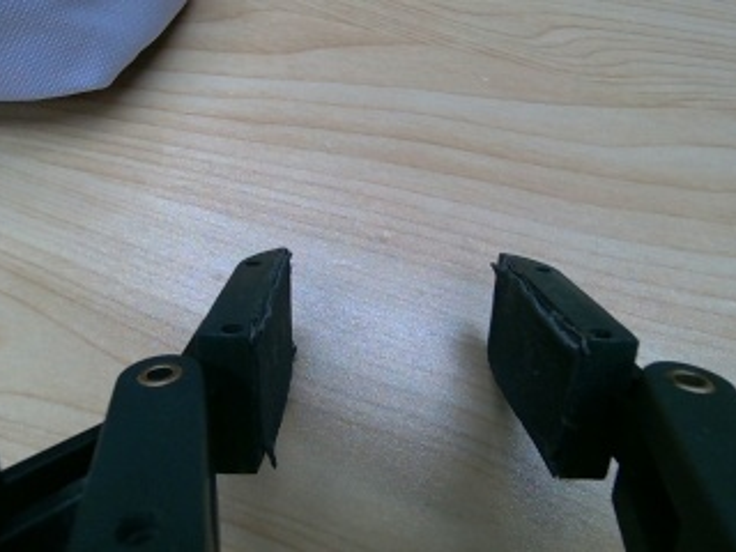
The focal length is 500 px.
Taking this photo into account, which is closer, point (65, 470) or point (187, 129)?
point (65, 470)

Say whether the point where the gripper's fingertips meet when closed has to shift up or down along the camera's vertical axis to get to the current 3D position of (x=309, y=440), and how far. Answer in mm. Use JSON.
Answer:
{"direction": "down", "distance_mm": 26}

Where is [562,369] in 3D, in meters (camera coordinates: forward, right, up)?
(0.070, 0.027, -0.013)

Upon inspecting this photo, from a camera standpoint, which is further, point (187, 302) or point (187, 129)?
point (187, 129)

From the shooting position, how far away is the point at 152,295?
11.4cm

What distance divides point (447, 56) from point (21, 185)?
0.426ft

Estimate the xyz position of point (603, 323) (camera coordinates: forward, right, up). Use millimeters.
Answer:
(70, 32, -7)

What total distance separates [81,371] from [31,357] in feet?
0.040

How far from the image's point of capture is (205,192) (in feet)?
0.423

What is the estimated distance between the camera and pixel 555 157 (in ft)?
0.464

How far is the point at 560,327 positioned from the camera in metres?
0.072

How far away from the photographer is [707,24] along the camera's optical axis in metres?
0.177

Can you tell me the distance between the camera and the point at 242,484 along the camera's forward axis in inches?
3.73

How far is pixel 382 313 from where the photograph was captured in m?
0.115

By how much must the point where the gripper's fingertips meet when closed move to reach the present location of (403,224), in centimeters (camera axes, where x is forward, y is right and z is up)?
(1.5, 0.4, 2.0)

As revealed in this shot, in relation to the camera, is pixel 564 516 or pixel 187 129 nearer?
pixel 564 516

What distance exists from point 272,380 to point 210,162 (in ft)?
0.259

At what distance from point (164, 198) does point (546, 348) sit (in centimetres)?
10.0

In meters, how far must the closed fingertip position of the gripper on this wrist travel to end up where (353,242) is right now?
0.020

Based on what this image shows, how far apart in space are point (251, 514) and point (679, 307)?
0.105 metres

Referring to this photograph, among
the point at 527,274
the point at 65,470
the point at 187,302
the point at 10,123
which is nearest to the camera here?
the point at 65,470

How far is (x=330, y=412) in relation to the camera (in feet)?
0.336

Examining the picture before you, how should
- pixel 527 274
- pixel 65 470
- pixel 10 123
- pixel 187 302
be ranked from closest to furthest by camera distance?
pixel 65 470 < pixel 527 274 < pixel 187 302 < pixel 10 123

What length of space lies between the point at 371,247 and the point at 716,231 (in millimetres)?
90

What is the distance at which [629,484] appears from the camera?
0.068 m

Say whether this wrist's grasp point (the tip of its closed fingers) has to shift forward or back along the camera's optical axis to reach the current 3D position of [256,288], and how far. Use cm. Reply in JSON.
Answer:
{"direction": "back", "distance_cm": 3.3}

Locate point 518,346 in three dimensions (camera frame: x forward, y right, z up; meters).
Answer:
(0.084, 0.025, -0.012)
